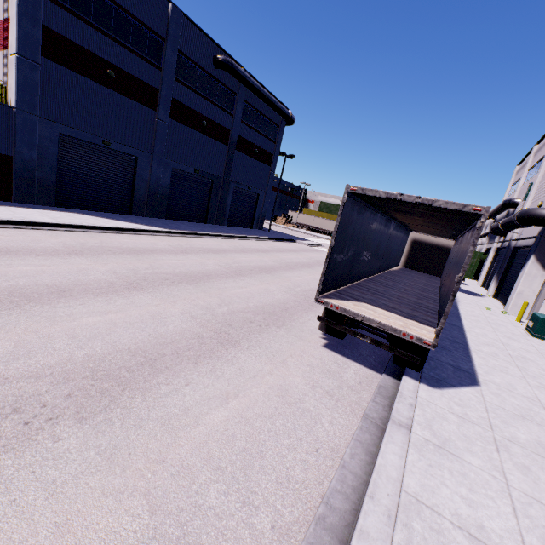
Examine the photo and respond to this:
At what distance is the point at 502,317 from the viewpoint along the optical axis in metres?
15.5

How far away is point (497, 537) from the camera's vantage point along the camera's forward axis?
3.00m

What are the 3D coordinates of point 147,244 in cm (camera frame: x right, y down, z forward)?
(-640, -142, 1398)

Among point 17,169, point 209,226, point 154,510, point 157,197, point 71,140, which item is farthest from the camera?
point 209,226

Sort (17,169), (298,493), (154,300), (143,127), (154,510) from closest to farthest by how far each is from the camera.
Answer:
1. (154,510)
2. (298,493)
3. (154,300)
4. (17,169)
5. (143,127)

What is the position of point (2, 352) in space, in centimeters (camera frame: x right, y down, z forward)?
(-434, 128, 438)

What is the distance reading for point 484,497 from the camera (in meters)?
3.47

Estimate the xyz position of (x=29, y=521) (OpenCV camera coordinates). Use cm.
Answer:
(-218, 223, 244)

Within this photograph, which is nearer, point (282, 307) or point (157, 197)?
point (282, 307)

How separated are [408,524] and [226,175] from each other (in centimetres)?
2881

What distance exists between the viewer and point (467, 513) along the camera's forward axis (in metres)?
3.20

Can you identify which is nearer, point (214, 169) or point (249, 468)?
point (249, 468)

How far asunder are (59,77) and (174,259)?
1322 cm

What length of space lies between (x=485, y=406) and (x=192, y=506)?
234 inches

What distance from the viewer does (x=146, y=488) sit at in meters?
2.93

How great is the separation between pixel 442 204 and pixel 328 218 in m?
67.1

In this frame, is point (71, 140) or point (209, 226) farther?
point (209, 226)

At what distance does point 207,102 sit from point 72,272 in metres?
21.5

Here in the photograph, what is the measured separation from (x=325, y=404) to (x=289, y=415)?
834mm

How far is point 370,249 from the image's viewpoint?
10219mm

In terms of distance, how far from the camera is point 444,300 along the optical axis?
7.54 m

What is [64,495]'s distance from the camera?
2697 mm

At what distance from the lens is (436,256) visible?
18344mm
